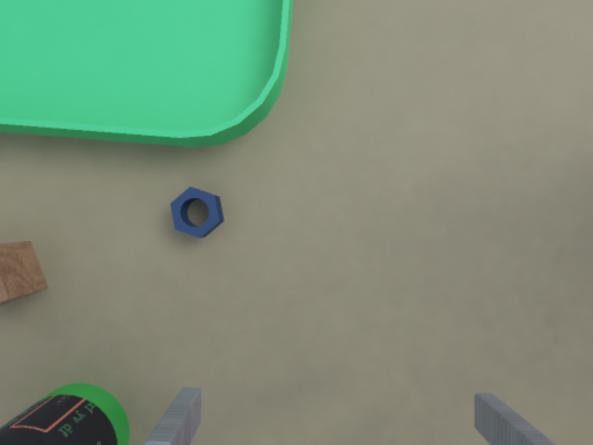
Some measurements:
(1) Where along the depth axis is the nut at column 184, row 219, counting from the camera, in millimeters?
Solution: About 215 mm
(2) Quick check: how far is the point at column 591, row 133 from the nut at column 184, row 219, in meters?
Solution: About 0.244 m
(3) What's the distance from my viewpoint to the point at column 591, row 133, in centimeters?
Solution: About 22.0 cm
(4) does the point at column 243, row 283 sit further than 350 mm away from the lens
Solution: No
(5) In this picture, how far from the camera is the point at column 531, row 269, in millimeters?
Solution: About 222 mm
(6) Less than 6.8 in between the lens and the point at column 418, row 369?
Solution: No
